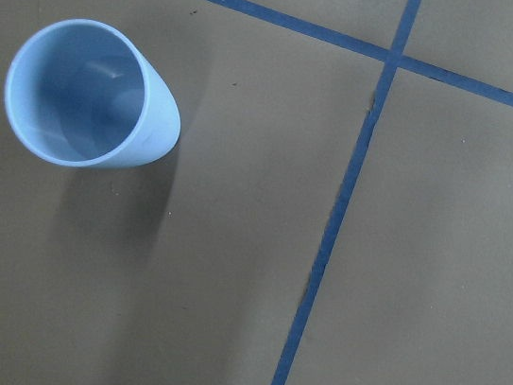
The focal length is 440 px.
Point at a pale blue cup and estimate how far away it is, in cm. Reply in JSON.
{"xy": [89, 105], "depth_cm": 30.6}
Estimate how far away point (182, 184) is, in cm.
33.5
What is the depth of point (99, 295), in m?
0.333
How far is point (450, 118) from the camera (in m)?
0.337
